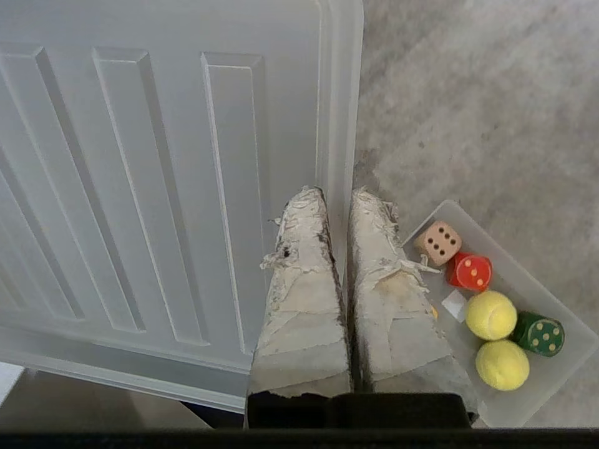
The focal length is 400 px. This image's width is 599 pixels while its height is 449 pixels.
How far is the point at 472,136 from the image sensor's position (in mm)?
598

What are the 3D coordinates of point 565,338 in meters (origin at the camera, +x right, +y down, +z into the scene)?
(0.339, 0.146, 0.506)

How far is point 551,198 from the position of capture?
1.902 feet

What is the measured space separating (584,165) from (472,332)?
0.30 metres

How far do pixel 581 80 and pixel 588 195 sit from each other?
6.86 inches

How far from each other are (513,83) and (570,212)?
0.687ft

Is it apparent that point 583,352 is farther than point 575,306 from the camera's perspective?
No

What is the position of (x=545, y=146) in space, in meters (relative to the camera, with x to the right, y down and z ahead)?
(0.362, -0.116, 0.588)

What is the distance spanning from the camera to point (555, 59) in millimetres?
601

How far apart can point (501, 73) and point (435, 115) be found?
0.12 metres

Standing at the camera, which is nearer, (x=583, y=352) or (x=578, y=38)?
(x=583, y=352)

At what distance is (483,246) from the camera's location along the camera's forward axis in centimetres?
51.9

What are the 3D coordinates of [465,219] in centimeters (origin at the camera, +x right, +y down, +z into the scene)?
(21.3, -0.7, 51.6)

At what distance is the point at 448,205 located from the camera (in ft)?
1.70

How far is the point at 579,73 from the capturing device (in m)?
0.59

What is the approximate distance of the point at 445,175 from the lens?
595mm

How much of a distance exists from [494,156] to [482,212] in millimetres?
87

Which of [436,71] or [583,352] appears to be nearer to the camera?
[583,352]

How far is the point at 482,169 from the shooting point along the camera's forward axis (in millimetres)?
592

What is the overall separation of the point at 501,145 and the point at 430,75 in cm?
15.1

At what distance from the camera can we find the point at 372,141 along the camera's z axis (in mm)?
610
